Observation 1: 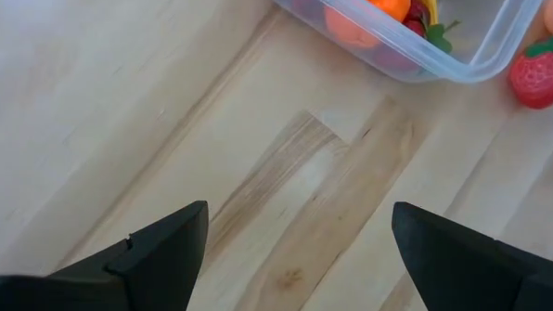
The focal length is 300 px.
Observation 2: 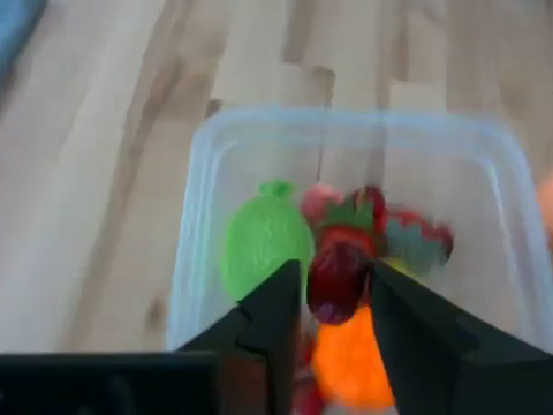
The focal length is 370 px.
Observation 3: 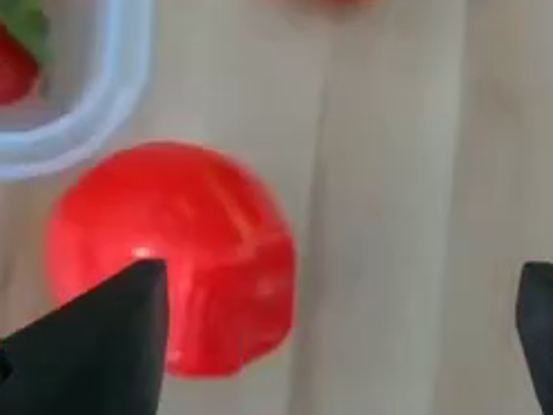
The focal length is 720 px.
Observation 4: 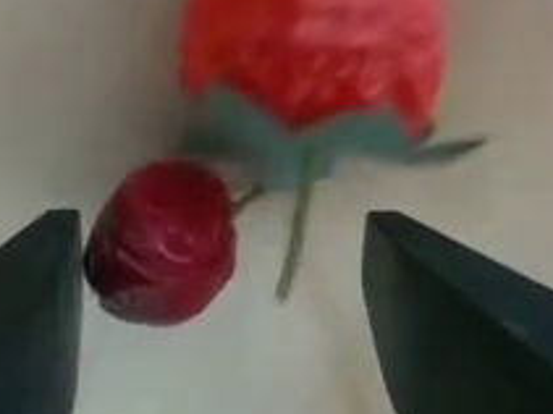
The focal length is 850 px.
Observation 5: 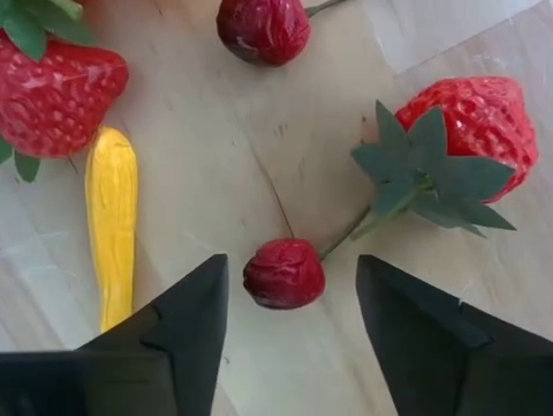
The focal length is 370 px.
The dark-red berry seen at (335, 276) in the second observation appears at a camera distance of 10.1 centimeters.
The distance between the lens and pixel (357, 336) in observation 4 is 13.7 centimeters.
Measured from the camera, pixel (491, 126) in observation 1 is 23.4 centimeters away.
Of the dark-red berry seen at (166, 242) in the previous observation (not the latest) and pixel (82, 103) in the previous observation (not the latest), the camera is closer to the dark-red berry seen at (166, 242) in the previous observation (not the latest).
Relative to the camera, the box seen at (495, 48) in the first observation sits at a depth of 16.6 centimeters.
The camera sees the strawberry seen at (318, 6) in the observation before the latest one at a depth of 8.9 centimeters.
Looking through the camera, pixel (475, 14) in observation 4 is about 12.1 centimeters away.
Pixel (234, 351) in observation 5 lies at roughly 12.4 centimeters from the camera.
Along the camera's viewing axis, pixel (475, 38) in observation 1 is 23.7 centimeters out.
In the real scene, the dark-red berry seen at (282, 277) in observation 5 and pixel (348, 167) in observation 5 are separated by 3.8 centimeters, point to point.
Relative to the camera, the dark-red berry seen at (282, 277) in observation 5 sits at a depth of 9.8 centimeters.
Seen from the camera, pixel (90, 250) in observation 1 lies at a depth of 18.9 centimeters.
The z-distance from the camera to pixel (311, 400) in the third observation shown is 21.8 centimeters.
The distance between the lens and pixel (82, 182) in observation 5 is 11.6 centimeters.
